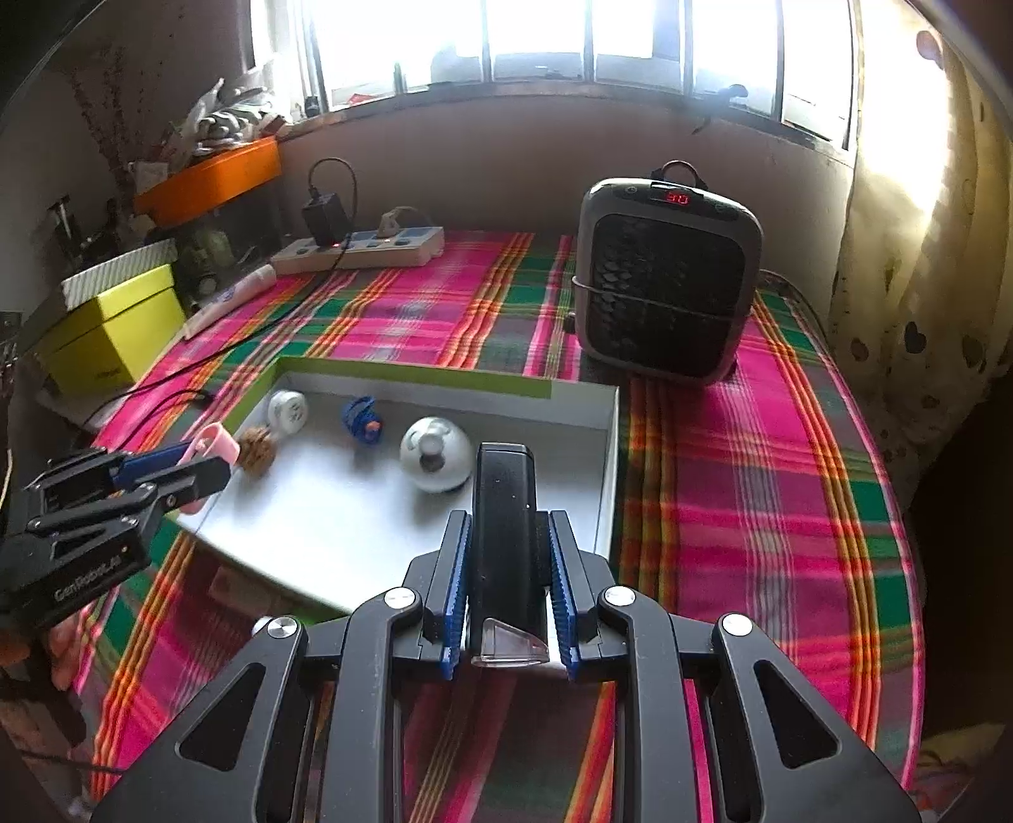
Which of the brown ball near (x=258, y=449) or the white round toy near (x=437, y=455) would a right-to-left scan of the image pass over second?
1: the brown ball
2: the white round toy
1

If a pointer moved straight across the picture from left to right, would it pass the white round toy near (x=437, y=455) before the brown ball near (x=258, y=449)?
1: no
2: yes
1

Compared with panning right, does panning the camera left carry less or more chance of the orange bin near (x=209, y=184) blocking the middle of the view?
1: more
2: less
1

